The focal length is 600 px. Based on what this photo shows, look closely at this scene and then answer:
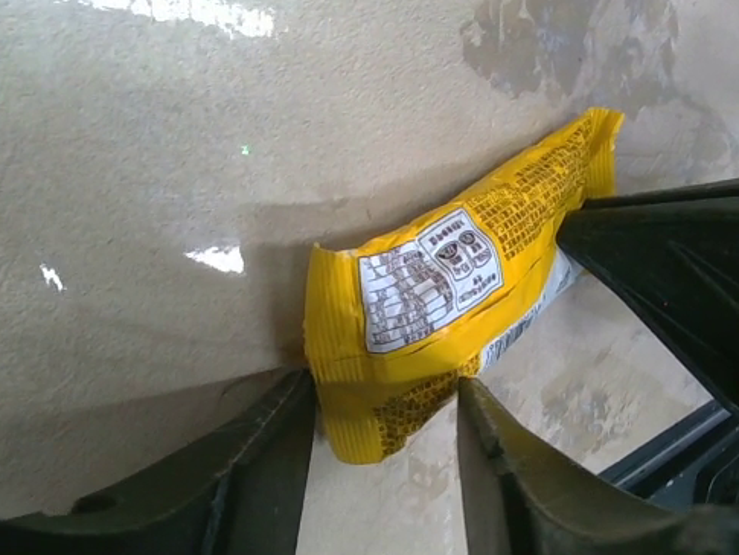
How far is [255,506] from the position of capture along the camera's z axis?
0.287 ft

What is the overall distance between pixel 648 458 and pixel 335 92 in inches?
11.25

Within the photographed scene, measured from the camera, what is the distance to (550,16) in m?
0.179

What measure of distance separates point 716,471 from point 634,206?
0.995 ft

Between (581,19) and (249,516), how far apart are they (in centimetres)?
17.9

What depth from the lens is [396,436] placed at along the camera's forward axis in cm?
14.7

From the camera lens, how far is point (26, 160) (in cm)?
10.4

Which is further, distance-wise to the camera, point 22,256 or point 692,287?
point 692,287

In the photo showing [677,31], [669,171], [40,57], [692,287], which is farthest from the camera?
[669,171]

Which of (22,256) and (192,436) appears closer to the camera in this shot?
(22,256)

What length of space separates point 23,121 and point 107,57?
1.8 centimetres

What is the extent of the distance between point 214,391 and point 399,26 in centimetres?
9.7

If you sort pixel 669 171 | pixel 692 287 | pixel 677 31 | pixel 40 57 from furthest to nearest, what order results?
pixel 669 171, pixel 677 31, pixel 692 287, pixel 40 57

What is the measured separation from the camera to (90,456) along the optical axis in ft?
0.403

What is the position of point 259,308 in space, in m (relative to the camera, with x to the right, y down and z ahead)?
(-0.025, 0.007, 0.140)

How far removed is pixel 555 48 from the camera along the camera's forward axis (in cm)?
18.4

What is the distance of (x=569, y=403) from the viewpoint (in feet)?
0.811

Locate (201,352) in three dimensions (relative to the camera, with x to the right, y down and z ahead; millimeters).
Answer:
(-37, 17, 133)

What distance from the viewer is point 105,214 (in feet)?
0.373

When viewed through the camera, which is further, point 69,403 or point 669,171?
point 669,171

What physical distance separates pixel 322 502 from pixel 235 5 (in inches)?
5.01

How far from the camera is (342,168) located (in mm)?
145

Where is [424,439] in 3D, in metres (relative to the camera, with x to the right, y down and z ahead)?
(0.018, 0.052, 0.190)
